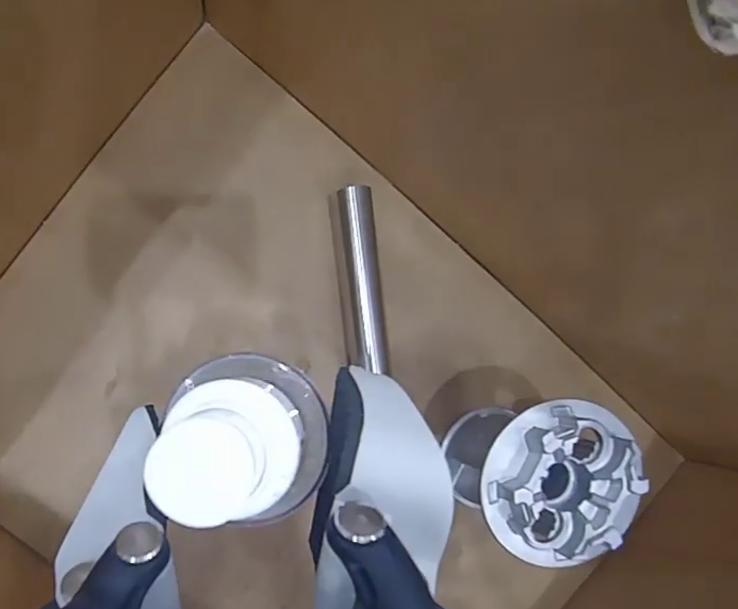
[request] Depth reading at the point at x=81, y=188? (in mm) Roughly is fine. Format: JSON
[reply] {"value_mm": 205}
[request] Checking: how far is the point at x=721, y=179 from my camera right now? (in mm) Roughly is fine. Format: JSON
[reply] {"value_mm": 127}
[request] Out of the point at x=148, y=540 and the point at x=701, y=208, which one is the farther away? Format: JSON
[reply] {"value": "point at x=701, y=208"}
